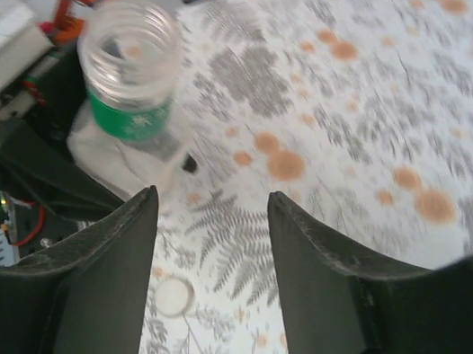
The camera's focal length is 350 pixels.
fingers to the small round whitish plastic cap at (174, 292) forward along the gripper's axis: 48 millimetres
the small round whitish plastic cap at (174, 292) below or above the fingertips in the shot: below
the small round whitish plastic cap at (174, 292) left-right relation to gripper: left
